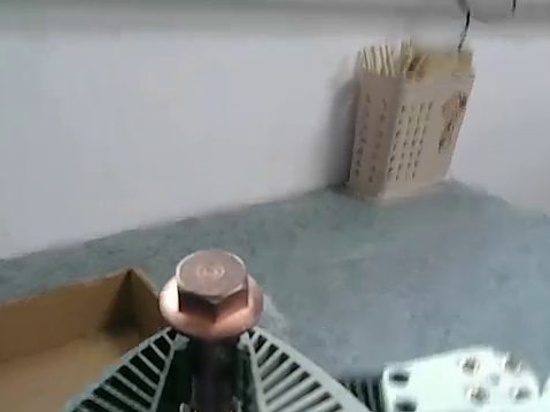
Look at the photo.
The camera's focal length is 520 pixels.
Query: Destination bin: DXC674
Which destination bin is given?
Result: DXC674
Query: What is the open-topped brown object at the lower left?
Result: It is a cardboard box.
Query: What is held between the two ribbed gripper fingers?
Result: Bolt
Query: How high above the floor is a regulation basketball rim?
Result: 10 feet (about 3.05 m)
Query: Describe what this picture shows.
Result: A gripper with ribbed fingers holds a copper-coloured hex bolt above a grey surface, with an open cardboard box to the left and a beige holder full of thin sticks against a white wall.
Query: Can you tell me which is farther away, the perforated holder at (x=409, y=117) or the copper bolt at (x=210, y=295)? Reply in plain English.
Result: That would be the perforated holder.
